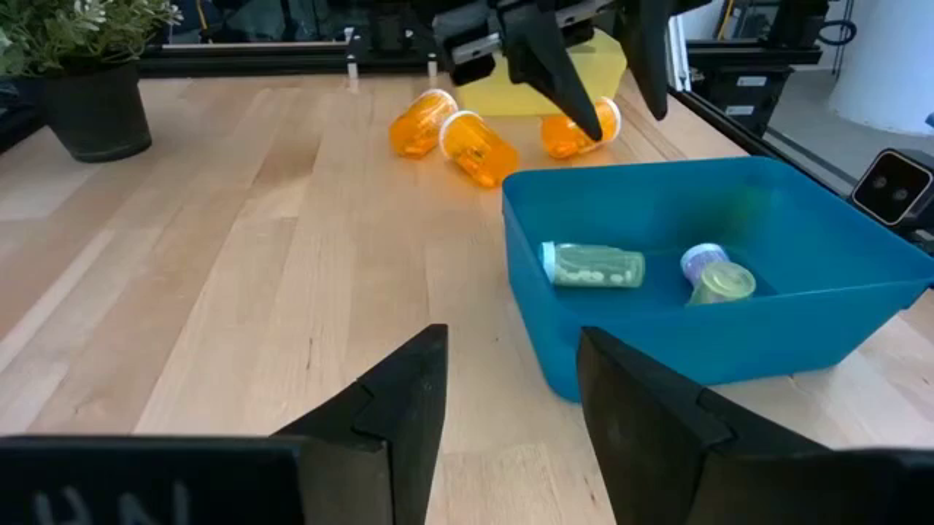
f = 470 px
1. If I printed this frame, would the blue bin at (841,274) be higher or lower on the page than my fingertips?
Higher.
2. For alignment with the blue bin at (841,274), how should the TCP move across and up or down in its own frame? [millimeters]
Right: 192 millimeters; down: 36 millimeters.
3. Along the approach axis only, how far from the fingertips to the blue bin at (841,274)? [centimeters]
14.4 centimeters.
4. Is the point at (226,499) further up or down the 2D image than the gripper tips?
Down.
